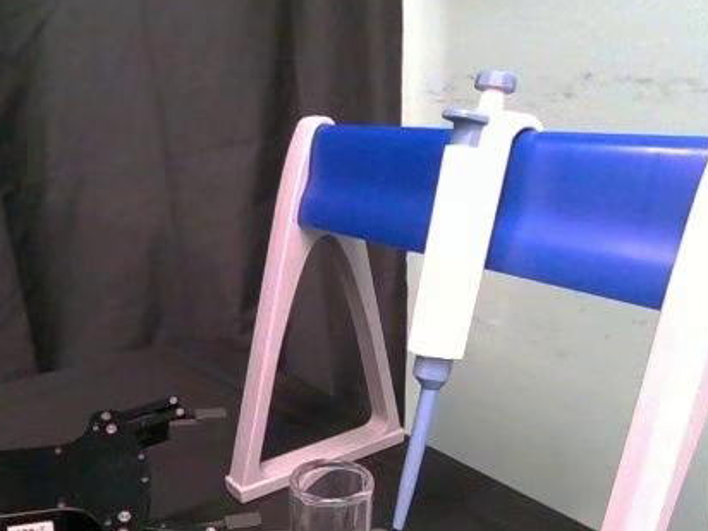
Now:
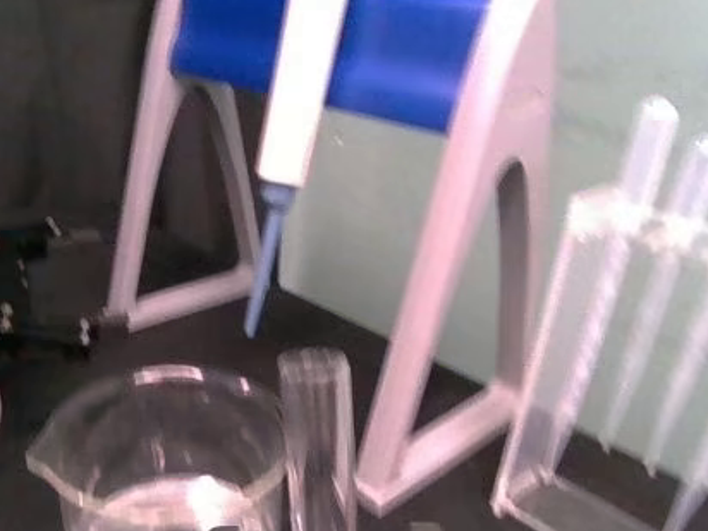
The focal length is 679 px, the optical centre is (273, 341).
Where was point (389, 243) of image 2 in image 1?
[531, 374]
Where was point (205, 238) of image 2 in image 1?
[326, 370]
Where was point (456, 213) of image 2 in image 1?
[681, 412]
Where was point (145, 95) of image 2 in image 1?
[272, 249]
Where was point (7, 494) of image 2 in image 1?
out of view
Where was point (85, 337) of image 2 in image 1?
out of view
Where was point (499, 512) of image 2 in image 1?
out of view
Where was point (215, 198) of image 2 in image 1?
[337, 329]
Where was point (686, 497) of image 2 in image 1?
out of view
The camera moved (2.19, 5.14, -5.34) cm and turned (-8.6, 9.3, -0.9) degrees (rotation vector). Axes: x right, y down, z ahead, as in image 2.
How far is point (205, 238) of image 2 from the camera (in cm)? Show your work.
Same point in image 1: (326, 370)
Lens distortion: small
With the camera's turn undone = (326, 370) rotated by (8.6, -9.3, 0.9) degrees = (216, 268)
Shift in y = 268 - 238 = 30 px
Pixels from centre = 268 - 341 = -73 px
Depth = (focal length * move down - pixels from centre * move ahead) / shift = (679 * 5.14 - (-73) * (-5.34)) / 30 = (3490.06 - 389.82) / 30 = 3100.24 / 30 = 103.3 cm
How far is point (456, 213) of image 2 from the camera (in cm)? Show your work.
Same point in image 1: (681, 412)
Lens distortion: small
With the camera's turn undone = (681, 412) rotated by (8.6, -9.3, 0.9) degrees = (541, 313)
Shift in y = 313 - 213 = 100 px
Pixels from centre = 313 - 341 = -28 px
Depth = (focal length * move down - pixels from centre * move ahead) / shift = (679 * 5.14 - (-28) * (-5.34)) / 100 = (3490.06 - 149.52) / 100 = 3340.54 / 100 = 33.4 cm
